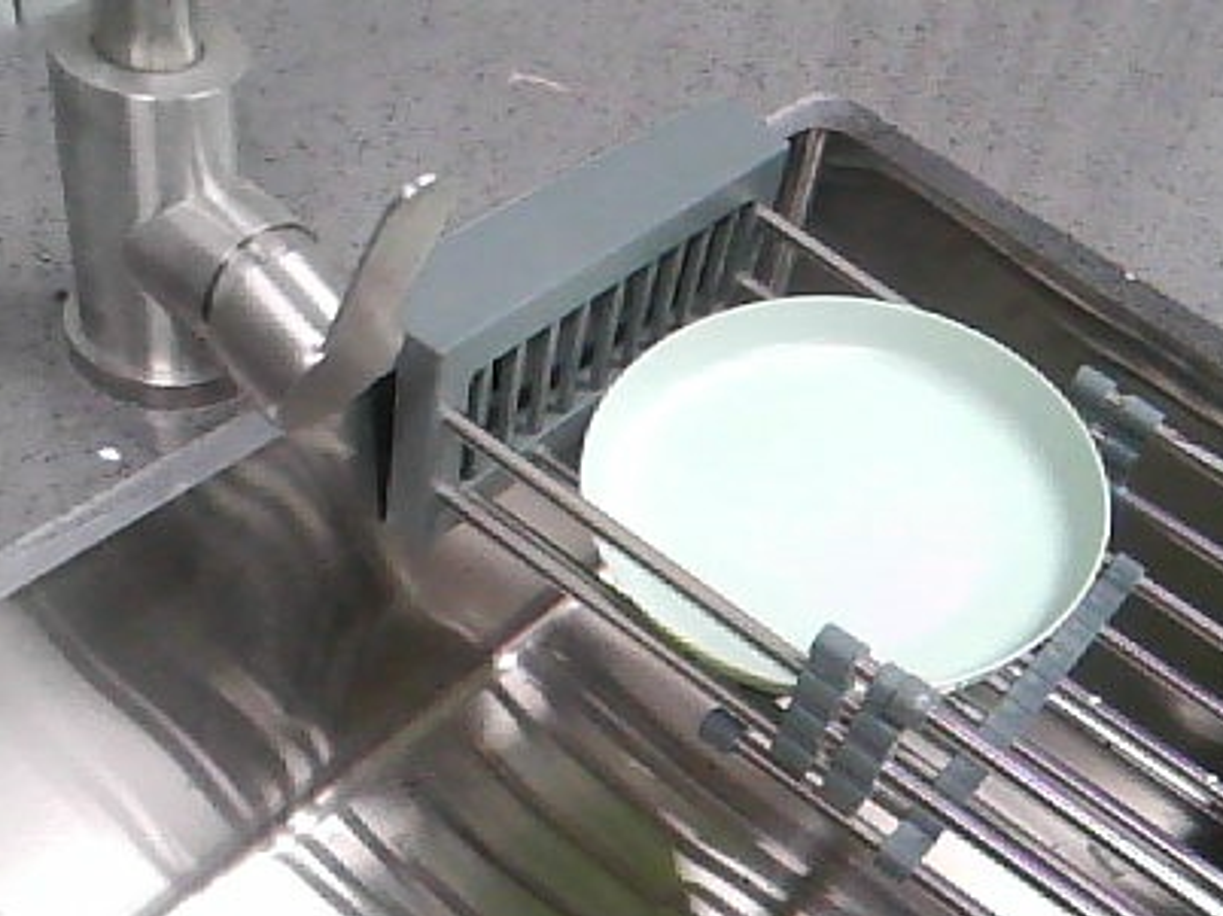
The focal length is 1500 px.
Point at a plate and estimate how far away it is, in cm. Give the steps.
Position in the image: (862, 470)
Edge pixels: (671, 338), (1067, 610)
Span in pixels = sqrt((1067 - 671)^2 + (610 - 338)^2) = 480 px
Physical span: about 17.7 cm
Distance = focal length * physical span / span in pixels = 1500 * 17.7 / 480 = 55.3 cm
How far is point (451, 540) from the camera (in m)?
0.538
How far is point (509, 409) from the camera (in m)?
0.507
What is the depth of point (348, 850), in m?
0.561
